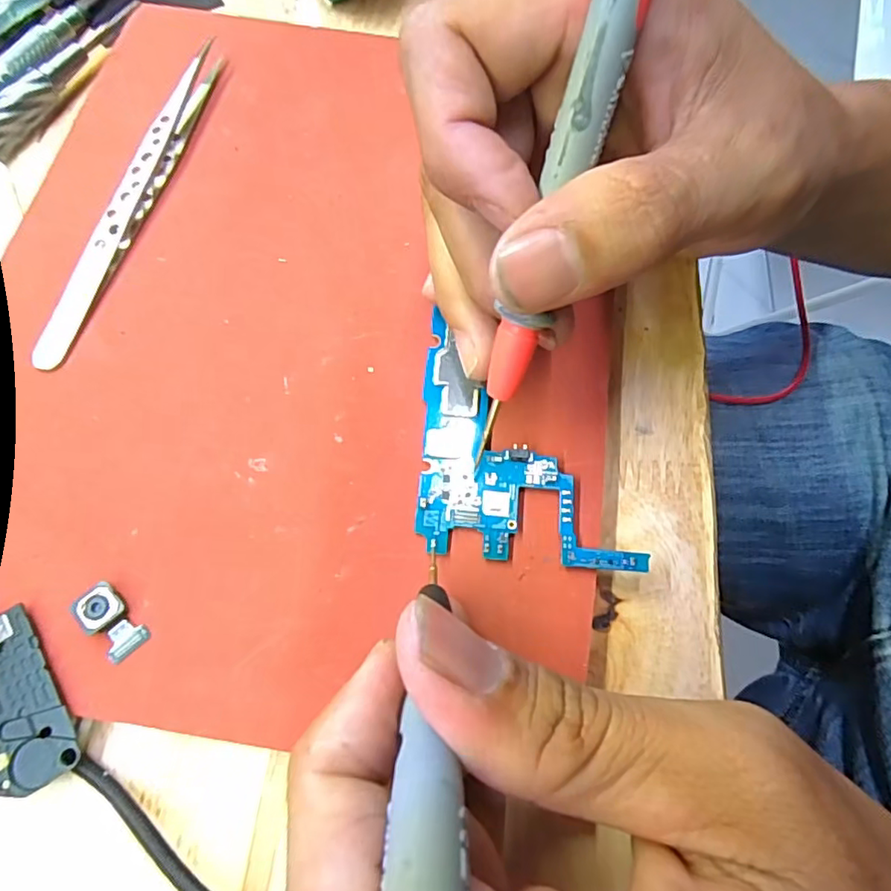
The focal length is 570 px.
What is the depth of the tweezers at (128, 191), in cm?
18.6
